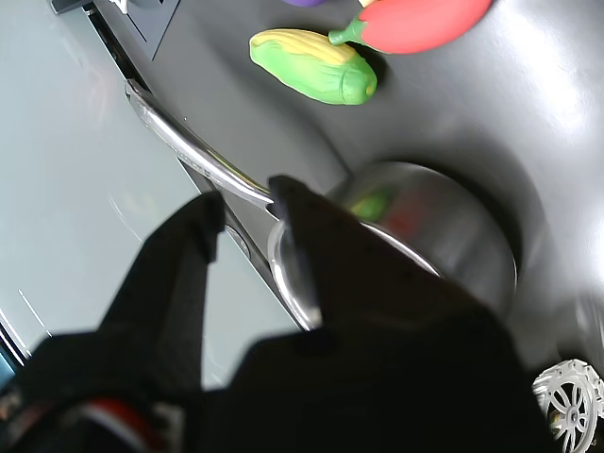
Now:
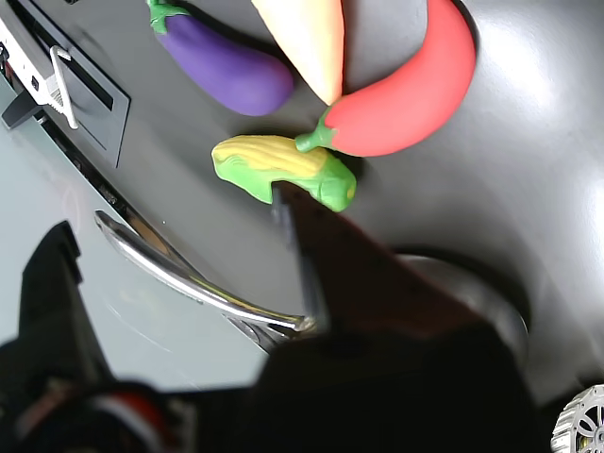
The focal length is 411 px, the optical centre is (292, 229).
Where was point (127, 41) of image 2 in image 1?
out of view
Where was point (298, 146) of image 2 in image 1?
[331, 39]
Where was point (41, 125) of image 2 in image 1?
[89, 16]
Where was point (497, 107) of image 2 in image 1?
[513, 33]
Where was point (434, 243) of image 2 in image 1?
[439, 159]
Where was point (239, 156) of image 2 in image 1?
[275, 41]
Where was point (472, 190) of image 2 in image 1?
[482, 108]
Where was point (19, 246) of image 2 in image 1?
[39, 119]
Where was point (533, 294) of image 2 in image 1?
[527, 234]
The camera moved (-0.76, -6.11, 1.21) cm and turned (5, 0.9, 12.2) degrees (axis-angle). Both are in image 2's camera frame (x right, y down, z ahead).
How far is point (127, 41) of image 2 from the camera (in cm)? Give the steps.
Match in image 1: out of view, so can't triangulate
Estimated depth ≈ 31.6 cm
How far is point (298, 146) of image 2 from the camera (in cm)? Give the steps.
Match in image 1: (331, 39)
Lens distortion: too large to triangulate
Estimated depth ≈ 26.4 cm
